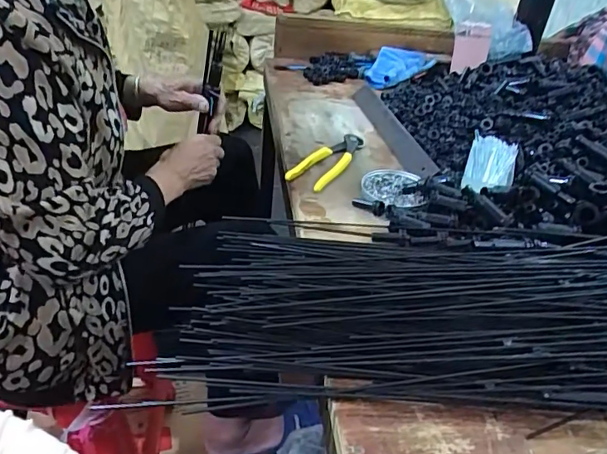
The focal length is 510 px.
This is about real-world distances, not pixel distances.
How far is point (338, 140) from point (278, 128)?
97 millimetres

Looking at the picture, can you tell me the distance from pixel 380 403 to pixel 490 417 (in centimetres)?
8.4

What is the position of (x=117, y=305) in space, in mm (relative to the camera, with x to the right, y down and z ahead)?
(-240, 101, 658)

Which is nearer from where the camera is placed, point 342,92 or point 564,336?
point 564,336

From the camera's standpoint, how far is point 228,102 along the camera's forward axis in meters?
2.247

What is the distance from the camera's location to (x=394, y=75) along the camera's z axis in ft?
3.066

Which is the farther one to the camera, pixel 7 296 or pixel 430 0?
pixel 430 0

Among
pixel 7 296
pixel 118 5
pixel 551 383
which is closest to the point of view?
pixel 551 383

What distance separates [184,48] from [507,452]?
5.453ft

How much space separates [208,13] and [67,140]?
5.549 feet

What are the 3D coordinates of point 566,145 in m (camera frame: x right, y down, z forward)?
(0.339, -0.105, 0.655)

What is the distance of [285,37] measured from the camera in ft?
3.263

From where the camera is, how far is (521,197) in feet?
1.929

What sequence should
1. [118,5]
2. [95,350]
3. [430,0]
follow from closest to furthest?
[95,350]
[118,5]
[430,0]

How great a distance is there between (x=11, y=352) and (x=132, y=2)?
148.7cm

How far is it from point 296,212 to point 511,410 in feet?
1.024

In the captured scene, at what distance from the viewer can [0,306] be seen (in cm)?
58.6

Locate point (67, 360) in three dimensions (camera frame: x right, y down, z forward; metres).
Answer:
(-0.299, 0.170, 0.645)

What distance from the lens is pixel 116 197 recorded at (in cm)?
60.9

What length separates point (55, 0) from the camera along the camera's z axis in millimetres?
500

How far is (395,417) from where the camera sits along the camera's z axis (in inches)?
15.00

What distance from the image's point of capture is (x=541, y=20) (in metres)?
0.977

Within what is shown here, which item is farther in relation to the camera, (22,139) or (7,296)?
(7,296)
